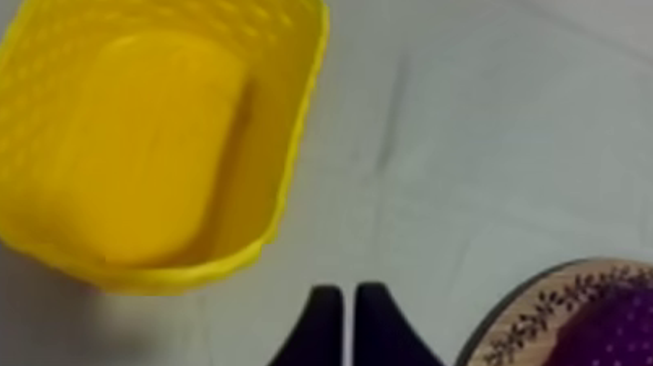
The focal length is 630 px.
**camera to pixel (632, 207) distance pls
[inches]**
Somewhere near 20.5in.

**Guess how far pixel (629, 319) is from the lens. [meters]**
I'd say 0.417m.

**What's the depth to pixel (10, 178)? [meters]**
Depth: 0.378m.

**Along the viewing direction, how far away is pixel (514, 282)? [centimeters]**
About 47.2cm.

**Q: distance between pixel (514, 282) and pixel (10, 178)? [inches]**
Estimated: 14.8in.

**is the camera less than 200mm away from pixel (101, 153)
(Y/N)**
N

